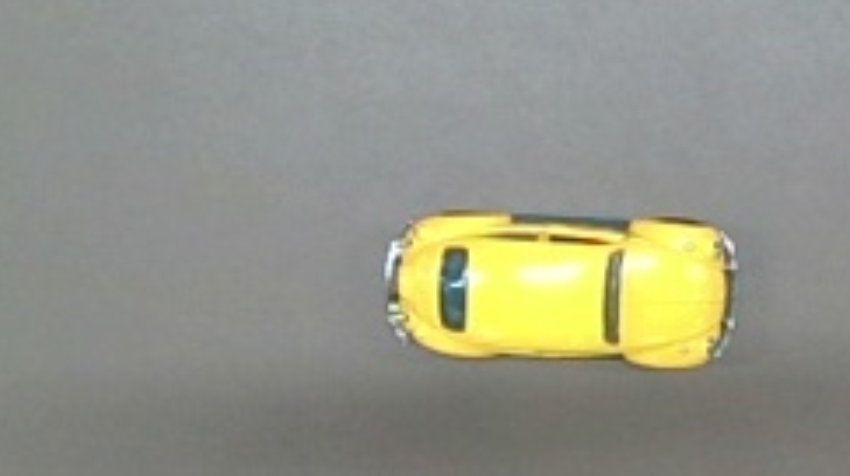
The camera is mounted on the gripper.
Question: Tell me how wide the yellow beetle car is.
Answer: approximately 46 mm

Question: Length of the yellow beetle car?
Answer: approximately 110 mm

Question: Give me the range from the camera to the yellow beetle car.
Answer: approximately 415 mm

